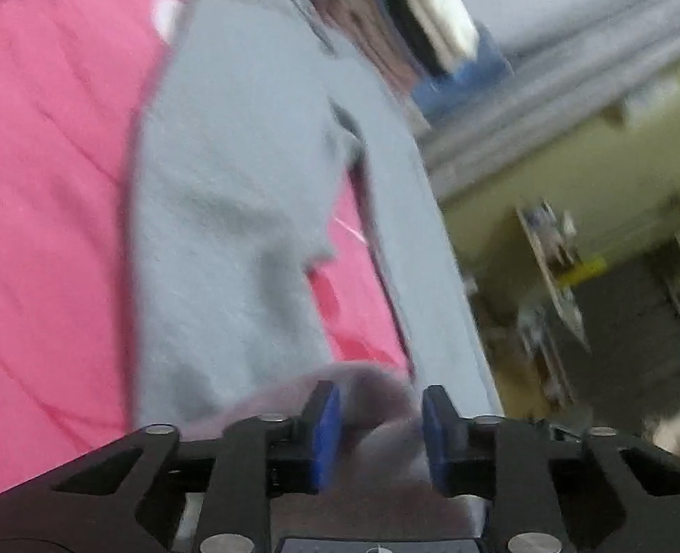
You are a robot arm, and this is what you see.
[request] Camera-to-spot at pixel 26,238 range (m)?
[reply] 0.20 m.
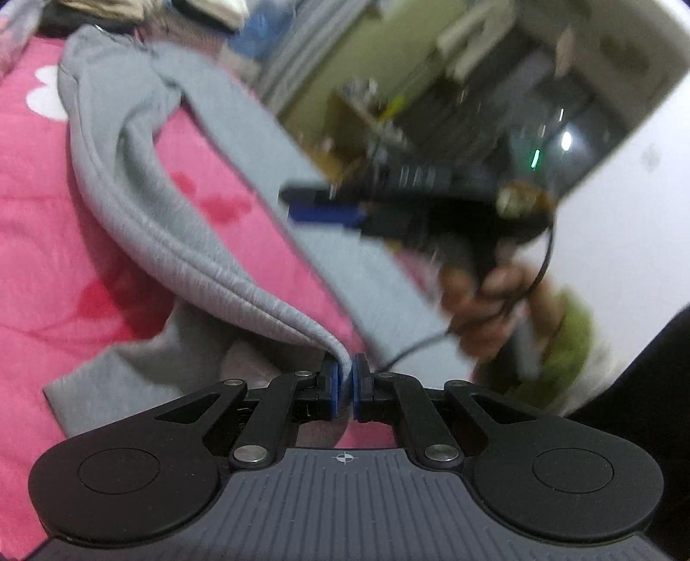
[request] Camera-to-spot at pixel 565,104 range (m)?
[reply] 2.15 m.
